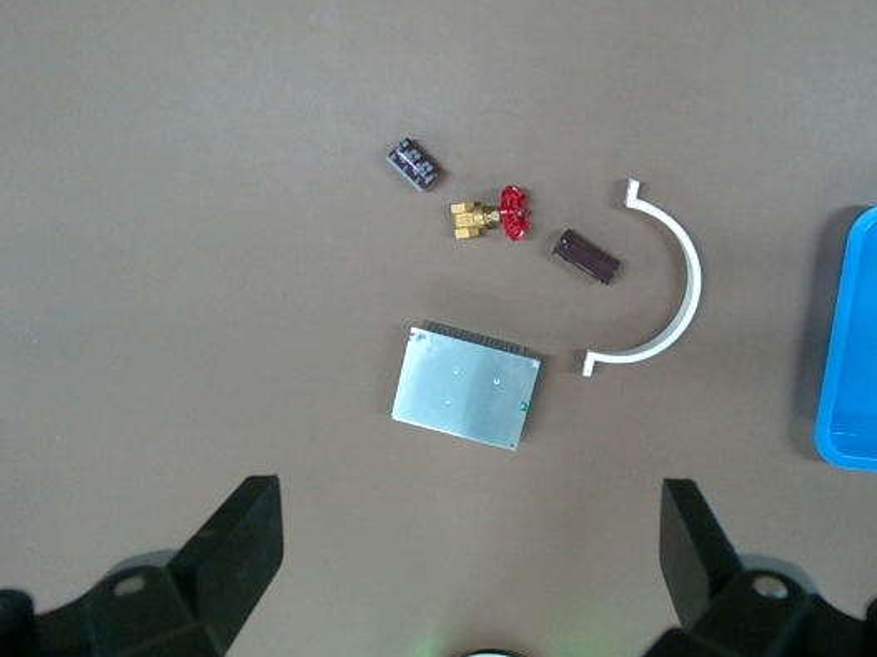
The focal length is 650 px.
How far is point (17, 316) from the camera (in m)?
0.688
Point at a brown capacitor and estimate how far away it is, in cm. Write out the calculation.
Pixel: (586, 255)
Edge pixels: (560, 239), (615, 276)
Size in the image = sqrt((615 - 560)**2 + (276 - 239)**2) = 66 px
Real size ~ 6.4 cm
Depth = focal length * real size / size in the image = 650 * 6.4 / 66 = 63.0 cm
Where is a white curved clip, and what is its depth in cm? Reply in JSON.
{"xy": [696, 276], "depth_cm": 61.8}
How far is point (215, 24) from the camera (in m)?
0.627
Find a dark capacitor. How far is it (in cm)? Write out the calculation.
Pixel: (411, 165)
Edge pixels: (396, 144), (433, 182)
Size in the image = sqrt((433 - 396)**2 + (182 - 144)**2) = 53 px
Real size ~ 5.1 cm
Depth = focal length * real size / size in the image = 650 * 5.1 / 53 = 62.5 cm
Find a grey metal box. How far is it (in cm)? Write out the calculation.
Pixel: (465, 390)
Edge pixels: (402, 368), (532, 402)
Size in the image = sqrt((532 - 402)**2 + (402 - 368)**2) = 134 px
Real size ~ 13.2 cm
Depth = focal length * real size / size in the image = 650 * 13.2 / 134 = 64.0 cm
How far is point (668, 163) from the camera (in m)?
0.626
